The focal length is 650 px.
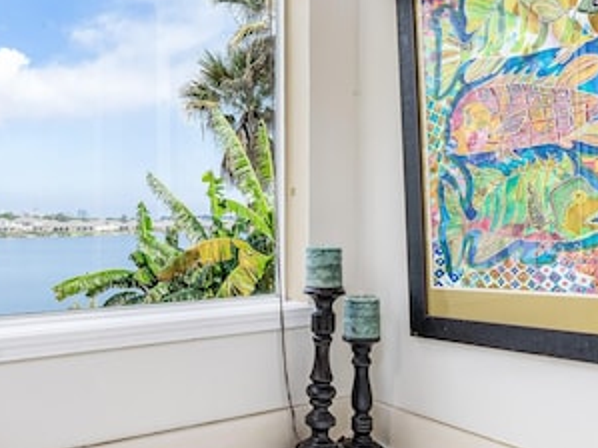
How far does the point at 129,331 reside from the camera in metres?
1.48

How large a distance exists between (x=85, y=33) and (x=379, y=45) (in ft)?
2.60

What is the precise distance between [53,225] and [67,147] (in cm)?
20

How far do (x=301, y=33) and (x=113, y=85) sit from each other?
0.55 meters

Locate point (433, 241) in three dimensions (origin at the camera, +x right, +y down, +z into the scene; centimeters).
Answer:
(32, 4, 164)

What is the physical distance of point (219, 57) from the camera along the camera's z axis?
183 centimetres

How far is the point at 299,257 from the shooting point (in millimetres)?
1848

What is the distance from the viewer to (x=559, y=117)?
4.48 feet

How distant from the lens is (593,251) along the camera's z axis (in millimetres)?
1318

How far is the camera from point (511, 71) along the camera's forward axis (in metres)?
1.45

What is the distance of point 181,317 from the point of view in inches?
63.7

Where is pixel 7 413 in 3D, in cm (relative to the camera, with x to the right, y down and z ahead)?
(-62, 40, 131)

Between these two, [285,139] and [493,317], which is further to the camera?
[285,139]

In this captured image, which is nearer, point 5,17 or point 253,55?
point 5,17

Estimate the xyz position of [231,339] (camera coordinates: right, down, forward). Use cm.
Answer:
(-18, 30, 166)

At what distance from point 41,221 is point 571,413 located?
125 centimetres

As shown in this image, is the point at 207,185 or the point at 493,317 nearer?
the point at 493,317

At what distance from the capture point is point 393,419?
179 centimetres

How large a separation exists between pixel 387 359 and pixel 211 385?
51 centimetres

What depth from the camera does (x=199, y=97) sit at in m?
1.80

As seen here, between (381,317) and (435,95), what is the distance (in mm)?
599
